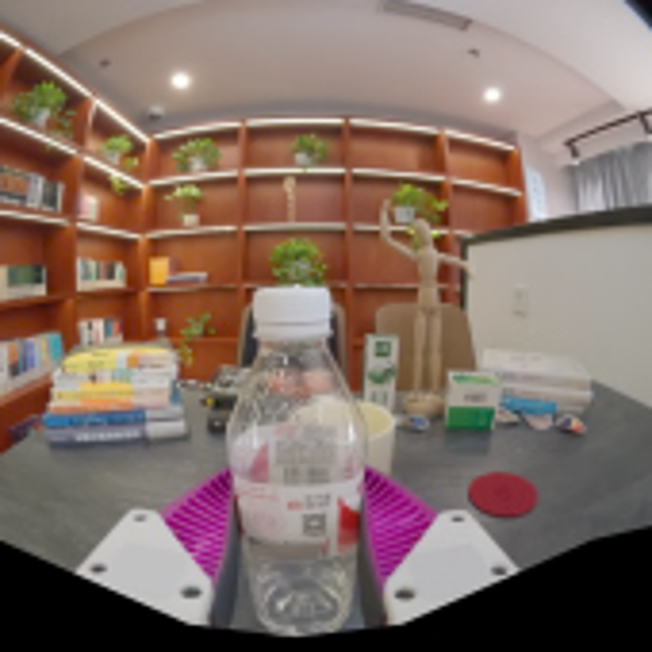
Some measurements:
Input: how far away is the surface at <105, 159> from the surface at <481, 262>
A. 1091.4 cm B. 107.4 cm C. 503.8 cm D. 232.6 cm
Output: D
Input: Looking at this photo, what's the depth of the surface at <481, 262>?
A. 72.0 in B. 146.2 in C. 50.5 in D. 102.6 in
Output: C
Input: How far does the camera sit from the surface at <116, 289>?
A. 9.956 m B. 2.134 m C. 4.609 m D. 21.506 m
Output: B
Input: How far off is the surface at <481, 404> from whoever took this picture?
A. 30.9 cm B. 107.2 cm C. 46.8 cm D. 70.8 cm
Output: C
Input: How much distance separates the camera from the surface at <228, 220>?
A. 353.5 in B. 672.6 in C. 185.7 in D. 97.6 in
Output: D
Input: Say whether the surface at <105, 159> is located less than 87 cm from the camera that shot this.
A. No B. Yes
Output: A
